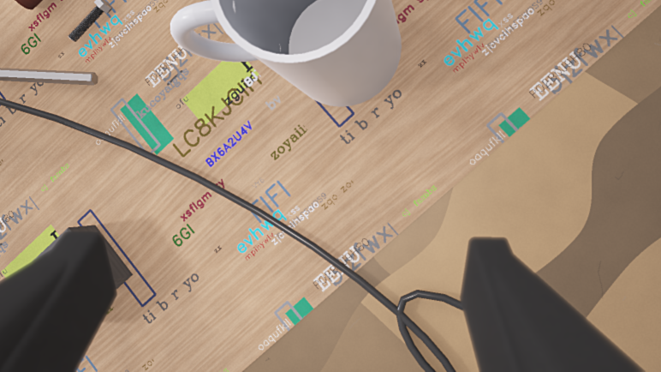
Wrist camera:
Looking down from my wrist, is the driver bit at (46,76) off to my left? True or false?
true
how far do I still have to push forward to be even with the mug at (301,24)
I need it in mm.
239mm
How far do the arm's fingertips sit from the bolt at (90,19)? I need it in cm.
30.1cm
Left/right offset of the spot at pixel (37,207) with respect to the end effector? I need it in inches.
left 7.4in
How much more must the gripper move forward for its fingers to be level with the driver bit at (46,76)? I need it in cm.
24.7cm
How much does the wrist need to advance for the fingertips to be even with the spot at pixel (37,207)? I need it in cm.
21.1cm
